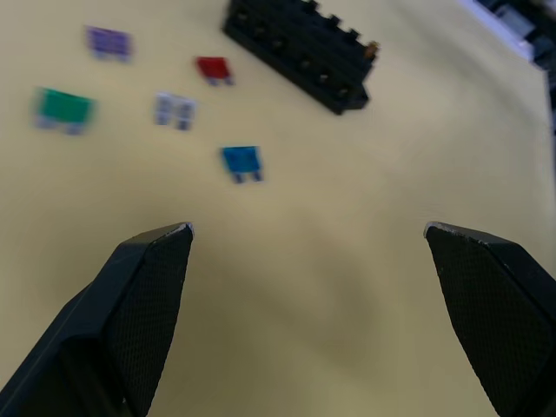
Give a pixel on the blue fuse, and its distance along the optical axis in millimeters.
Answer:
(241, 160), 168 millimeters

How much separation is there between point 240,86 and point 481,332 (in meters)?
0.177

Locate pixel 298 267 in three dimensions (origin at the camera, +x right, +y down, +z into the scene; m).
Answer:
(0.010, 0.027, 0.150)

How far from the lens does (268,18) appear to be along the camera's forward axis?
205 millimetres

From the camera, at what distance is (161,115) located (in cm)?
16.9

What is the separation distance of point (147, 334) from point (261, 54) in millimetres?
188

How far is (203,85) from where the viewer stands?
19.4cm

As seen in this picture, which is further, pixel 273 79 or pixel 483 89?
pixel 483 89

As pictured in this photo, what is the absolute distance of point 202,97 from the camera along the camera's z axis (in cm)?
18.8

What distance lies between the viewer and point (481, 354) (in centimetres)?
7.4

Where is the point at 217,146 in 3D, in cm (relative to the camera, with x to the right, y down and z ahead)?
(-2.9, -2.9, 17.3)

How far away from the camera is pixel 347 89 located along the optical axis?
21.0 centimetres

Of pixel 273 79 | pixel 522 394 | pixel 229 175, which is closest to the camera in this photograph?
pixel 522 394

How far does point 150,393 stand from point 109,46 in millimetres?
176

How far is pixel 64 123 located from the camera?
0.145 metres

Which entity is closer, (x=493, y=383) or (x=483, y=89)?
(x=493, y=383)

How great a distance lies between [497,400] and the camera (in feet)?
0.225
